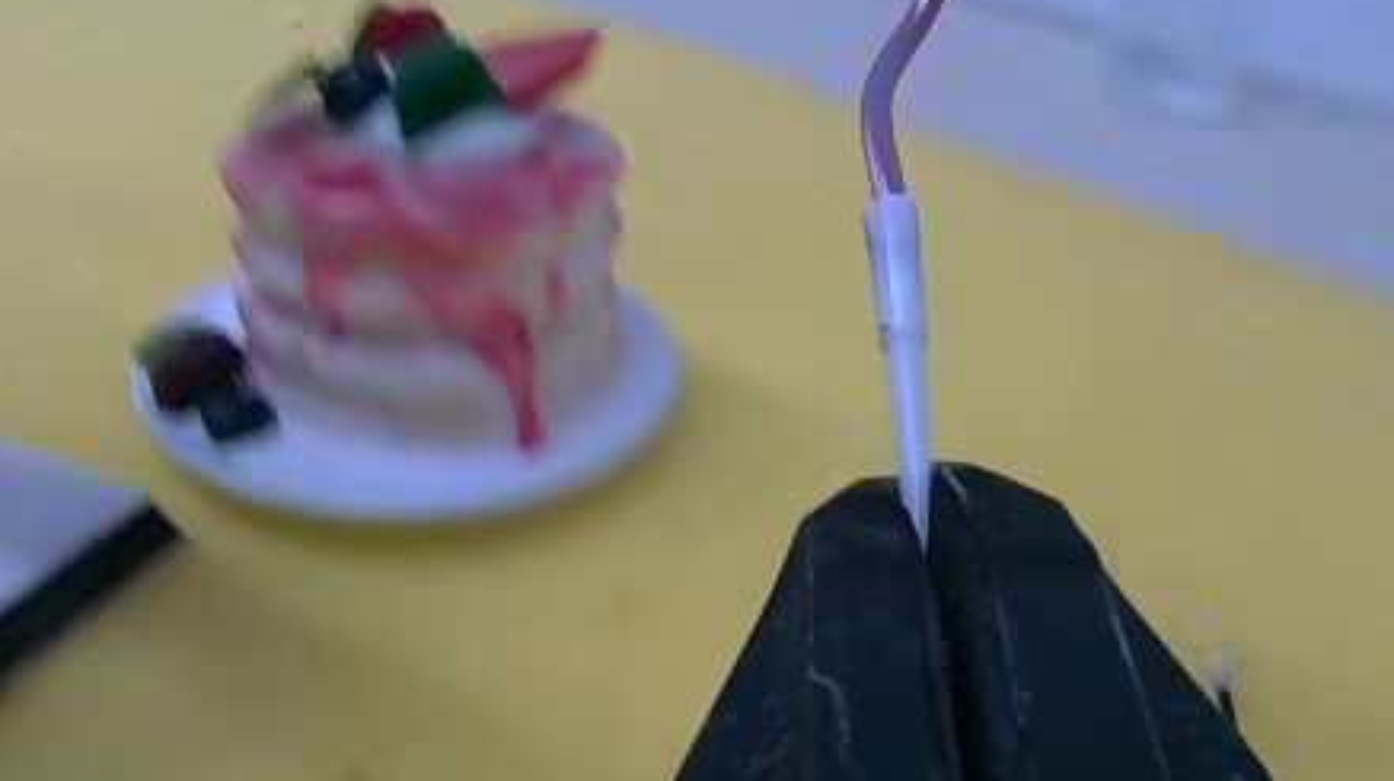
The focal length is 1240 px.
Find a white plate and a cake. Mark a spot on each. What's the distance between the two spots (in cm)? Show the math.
White plate: at (307, 467), depth ≈ 24.7 cm
Cake: at (425, 234), depth ≈ 24.3 cm
Offset across the image ≈ 5.3 cm
Depth offset = 24.7 - 24.3 = 0.4 cm
Straight-line distance = √(offset across the image² + depth offset²) = √(5.3² + 0.4²) = 5.3 cm
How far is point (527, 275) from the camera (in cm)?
25.7
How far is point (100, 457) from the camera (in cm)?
25.3
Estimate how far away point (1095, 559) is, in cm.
7.8
